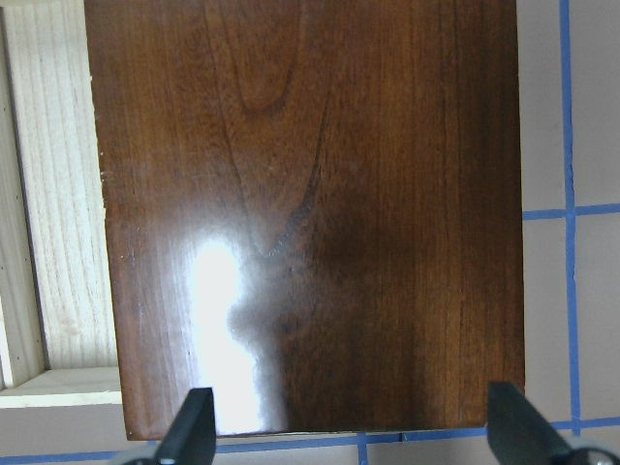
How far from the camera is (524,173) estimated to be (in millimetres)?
491

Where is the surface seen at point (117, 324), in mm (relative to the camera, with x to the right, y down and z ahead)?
(-100, 47, 228)

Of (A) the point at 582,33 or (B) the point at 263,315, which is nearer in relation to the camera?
(B) the point at 263,315

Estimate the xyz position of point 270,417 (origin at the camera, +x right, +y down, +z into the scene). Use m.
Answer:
(-0.023, 0.096, 0.233)

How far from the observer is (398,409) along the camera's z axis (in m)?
0.232

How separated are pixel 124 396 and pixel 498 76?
0.247 meters

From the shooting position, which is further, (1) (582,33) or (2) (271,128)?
(1) (582,33)

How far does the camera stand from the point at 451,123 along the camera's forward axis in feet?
0.705

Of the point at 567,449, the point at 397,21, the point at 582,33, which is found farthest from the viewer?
the point at 582,33

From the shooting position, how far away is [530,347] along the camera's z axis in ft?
1.665

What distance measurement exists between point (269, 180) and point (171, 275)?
6.9 cm

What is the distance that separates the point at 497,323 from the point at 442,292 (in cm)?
3.2

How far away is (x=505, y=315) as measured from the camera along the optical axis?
0.739 ft

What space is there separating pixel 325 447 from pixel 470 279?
367 mm

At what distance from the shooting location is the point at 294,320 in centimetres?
22.7

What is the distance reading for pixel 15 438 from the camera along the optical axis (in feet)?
1.711

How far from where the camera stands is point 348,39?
8.29 inches

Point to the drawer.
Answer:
[48,242]
